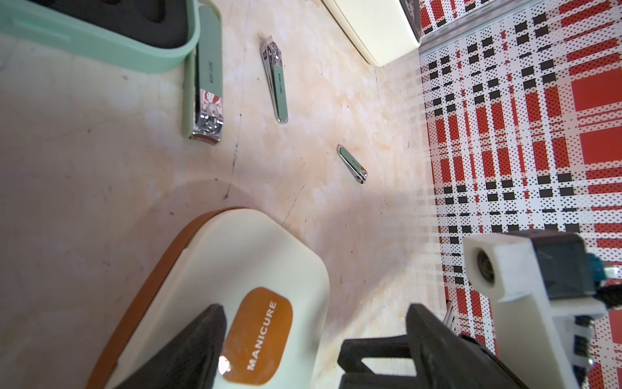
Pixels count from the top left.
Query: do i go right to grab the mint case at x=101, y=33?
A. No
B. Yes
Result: A
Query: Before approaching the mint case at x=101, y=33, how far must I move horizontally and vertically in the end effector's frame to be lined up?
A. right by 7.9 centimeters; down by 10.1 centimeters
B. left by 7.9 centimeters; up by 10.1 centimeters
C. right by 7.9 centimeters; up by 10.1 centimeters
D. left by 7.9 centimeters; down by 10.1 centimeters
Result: B
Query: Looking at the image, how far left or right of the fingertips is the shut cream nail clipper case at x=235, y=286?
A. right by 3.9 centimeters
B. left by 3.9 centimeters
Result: B
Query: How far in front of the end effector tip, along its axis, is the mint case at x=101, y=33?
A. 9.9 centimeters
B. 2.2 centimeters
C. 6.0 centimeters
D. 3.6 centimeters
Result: D
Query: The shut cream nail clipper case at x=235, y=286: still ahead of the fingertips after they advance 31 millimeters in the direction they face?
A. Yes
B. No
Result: B
